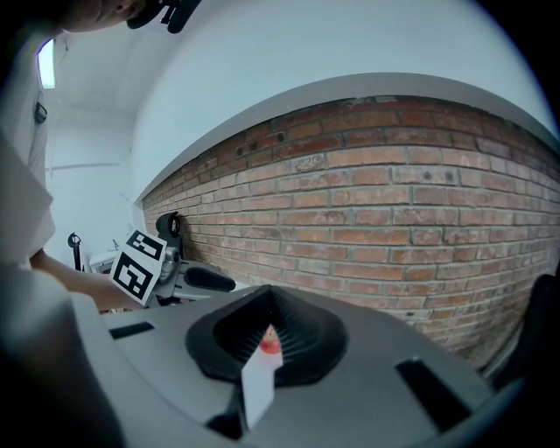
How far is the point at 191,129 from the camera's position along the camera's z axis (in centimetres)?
42.2

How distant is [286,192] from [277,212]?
7.5cm

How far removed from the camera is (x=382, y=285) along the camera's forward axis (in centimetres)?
33.6

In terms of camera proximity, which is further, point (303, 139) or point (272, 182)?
point (272, 182)

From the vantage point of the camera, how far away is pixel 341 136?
32.7 centimetres

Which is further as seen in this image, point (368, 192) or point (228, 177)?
point (228, 177)

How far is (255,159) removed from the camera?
18.61 inches

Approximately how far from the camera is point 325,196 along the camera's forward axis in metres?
0.386

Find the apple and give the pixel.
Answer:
(272,340)

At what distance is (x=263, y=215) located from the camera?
49.9cm

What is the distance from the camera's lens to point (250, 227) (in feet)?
1.768

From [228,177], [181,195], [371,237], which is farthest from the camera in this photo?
[181,195]

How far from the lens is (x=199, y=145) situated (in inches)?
18.40

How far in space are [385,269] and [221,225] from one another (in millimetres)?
685

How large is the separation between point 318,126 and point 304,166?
13.7cm

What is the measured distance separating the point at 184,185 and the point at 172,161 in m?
0.225

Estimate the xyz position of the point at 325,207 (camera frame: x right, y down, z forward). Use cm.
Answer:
(14.3, -4.7, 39.0)

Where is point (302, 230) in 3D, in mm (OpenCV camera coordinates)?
(78, 25, 439)
